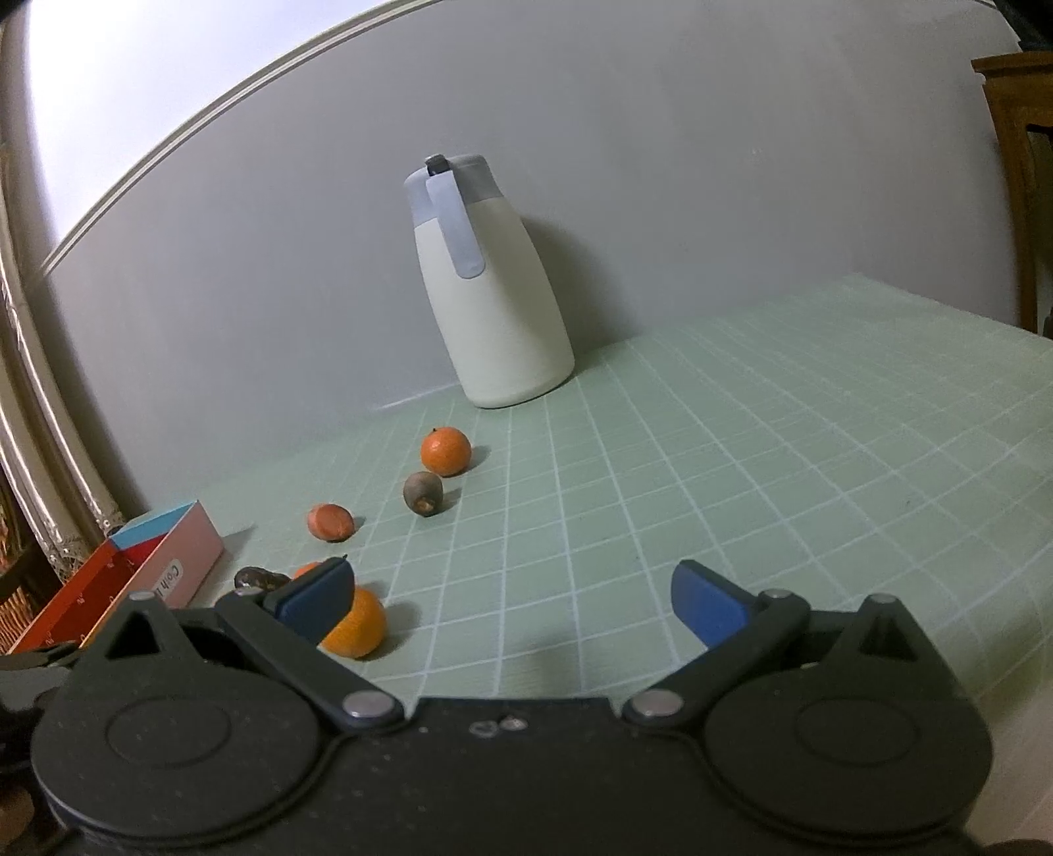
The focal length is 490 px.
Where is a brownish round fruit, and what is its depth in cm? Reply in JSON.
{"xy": [330, 521], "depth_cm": 36.0}
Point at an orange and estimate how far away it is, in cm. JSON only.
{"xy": [444, 450], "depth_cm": 39.1}
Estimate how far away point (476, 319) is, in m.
0.469
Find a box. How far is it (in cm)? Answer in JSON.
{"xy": [166, 551], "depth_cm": 33.9}
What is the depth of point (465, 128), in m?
0.508
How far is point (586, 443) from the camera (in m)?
0.372
